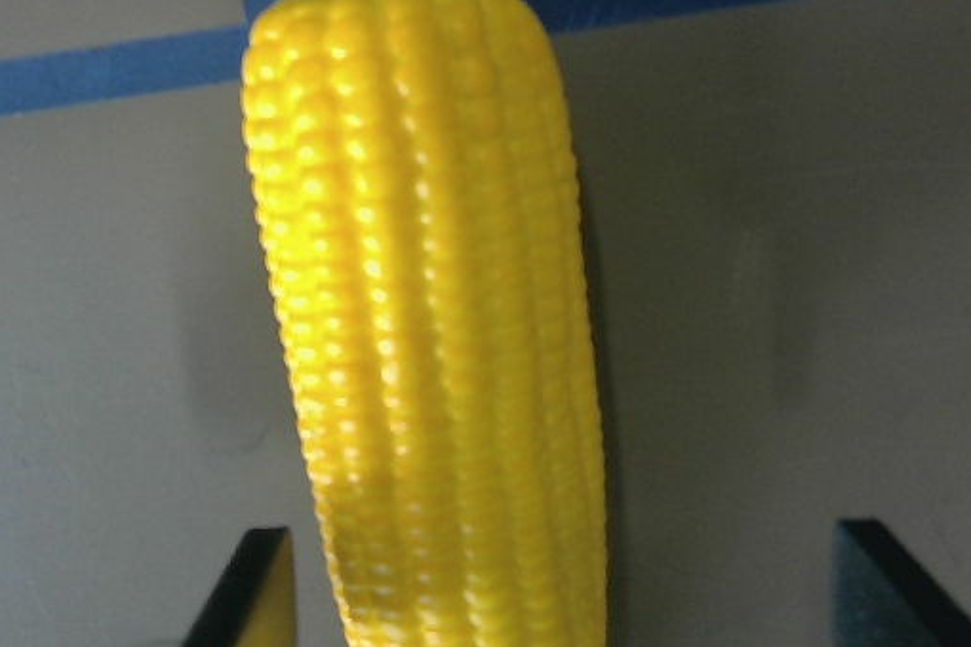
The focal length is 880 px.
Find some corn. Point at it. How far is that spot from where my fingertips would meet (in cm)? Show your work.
Where the fingertips would meet: pixel (554, 543), depth ≈ 16.0 cm
Corn: pixel (412, 162), depth ≈ 11.9 cm
Ahead = object depth − fingertip depth = 11.9 − 16.0 = -4.1 cm
Right of the fingertips ≈ -2.2 cm
Down from the fingertips ≈ -6.7 cm
Total distance = √(ahead² + right² + down²) = √((-4.1)² + (-2.2)² + (-6.7)²) = 8.2 cm
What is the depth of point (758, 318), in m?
0.174
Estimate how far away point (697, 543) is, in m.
0.181
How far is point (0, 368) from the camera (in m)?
0.168
